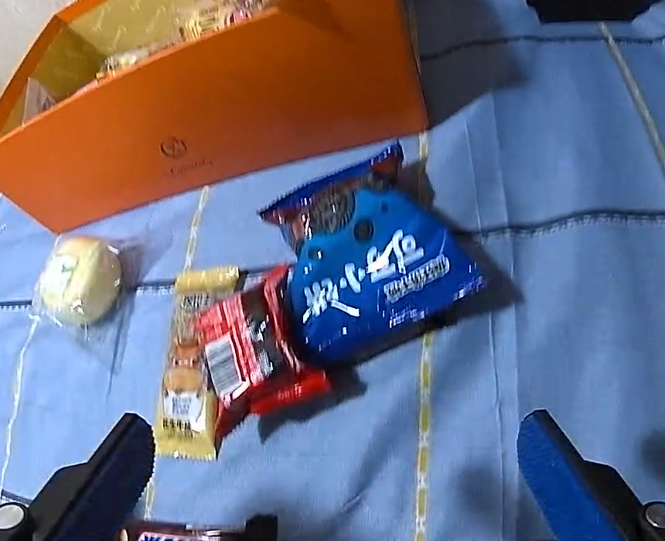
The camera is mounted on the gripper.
- camera to the spot at (520, 290) longer than camera to the spot at (444, 534)?
A: No
B: Yes
- B
- How far is the spot at (347, 166) from where the picture was taken?
A: 0.17 meters
B: 0.27 meters
- B
- Distance between the spot at (520, 290) and the spot at (347, 166) please
A: 0.25 meters
B: 0.12 meters
- B
- What is the depth value of the spot at (462, 528)?
A: 0.27 meters
B: 0.18 meters
C: 0.41 meters
- B
- How far away from the viewer does the spot at (503, 487) sit?
A: 0.18 meters
B: 0.12 meters
- A
- How far away from the viewer does the spot at (326, 354) sit?
A: 0.13 meters
B: 0.22 meters
C: 0.39 meters
- B
